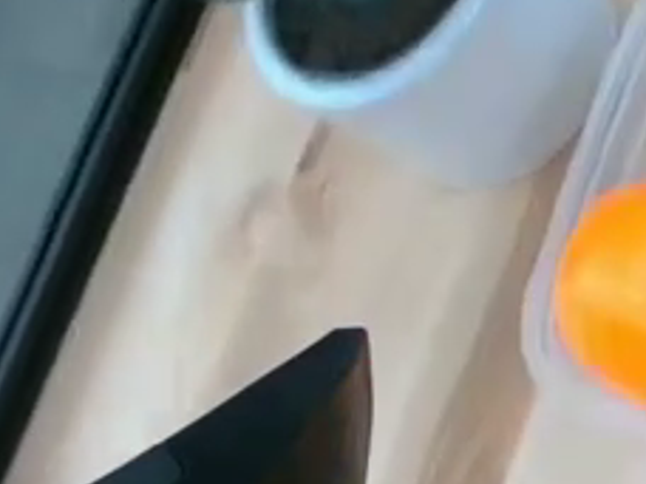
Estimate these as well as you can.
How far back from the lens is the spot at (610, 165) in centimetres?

About 22.6 cm

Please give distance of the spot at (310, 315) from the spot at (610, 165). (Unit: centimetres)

About 14.5 cm

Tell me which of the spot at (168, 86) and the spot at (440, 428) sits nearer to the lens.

The spot at (440, 428)

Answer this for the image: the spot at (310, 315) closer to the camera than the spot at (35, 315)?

Yes

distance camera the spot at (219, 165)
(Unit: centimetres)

About 39.6 cm

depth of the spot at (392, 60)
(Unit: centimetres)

About 24.9 cm

